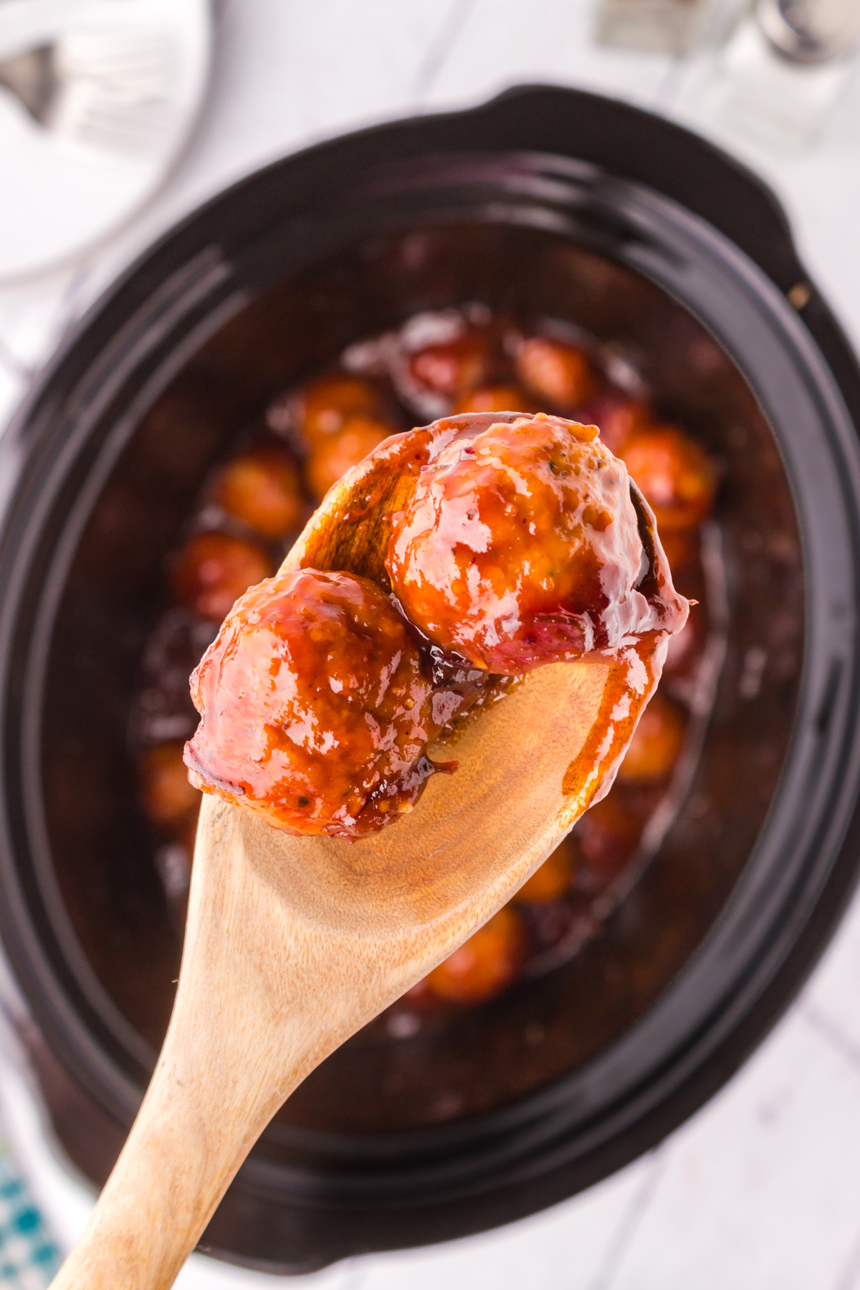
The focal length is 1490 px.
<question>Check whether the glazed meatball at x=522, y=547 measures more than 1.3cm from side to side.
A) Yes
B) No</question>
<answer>A) Yes</answer>
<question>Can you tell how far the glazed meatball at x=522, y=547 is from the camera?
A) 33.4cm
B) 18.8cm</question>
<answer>B) 18.8cm</answer>
